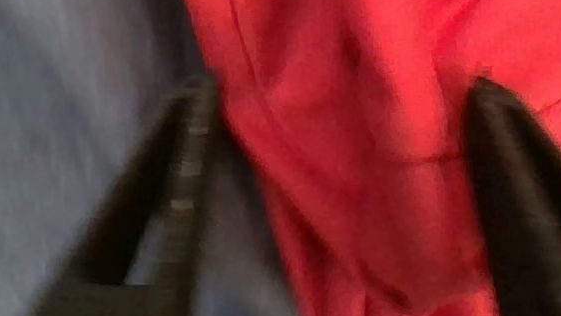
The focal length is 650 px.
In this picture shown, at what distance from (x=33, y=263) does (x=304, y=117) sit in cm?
6.9

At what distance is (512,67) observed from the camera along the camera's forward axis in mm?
117

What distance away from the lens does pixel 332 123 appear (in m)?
0.116

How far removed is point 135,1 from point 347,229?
66 millimetres

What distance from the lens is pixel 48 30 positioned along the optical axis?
0.440 ft

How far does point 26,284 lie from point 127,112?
0.043 metres

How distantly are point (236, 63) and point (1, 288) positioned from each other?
73 mm

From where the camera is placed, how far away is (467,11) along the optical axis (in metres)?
0.115

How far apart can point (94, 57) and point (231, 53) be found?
3.8 cm

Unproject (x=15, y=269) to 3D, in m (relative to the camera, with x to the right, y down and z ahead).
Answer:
(-0.056, 0.023, 0.140)

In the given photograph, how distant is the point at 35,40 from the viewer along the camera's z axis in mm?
134

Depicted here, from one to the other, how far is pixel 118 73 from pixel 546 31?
8.6 centimetres

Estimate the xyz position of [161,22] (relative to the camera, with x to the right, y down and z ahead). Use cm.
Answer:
(-2.6, -3.0, 14.2)

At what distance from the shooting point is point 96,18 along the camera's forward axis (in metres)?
0.135

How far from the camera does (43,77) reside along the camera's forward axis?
5.35 inches

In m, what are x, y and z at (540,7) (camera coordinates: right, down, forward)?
(0.047, -0.027, 0.115)

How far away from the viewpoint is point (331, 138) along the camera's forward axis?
11.7 centimetres

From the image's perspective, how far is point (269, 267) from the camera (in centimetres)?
13.4
